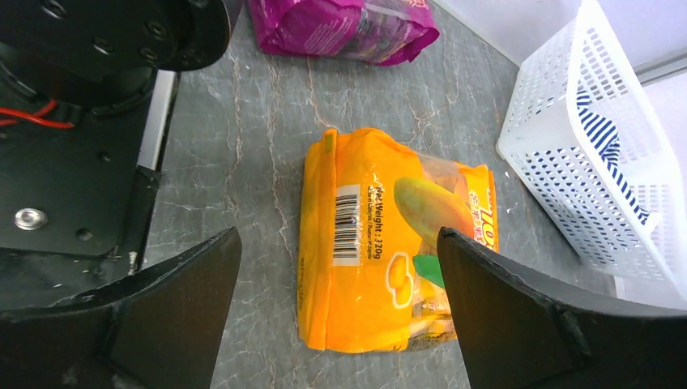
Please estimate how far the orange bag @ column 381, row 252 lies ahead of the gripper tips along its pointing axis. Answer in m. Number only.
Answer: 0.02
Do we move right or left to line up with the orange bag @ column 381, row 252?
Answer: right
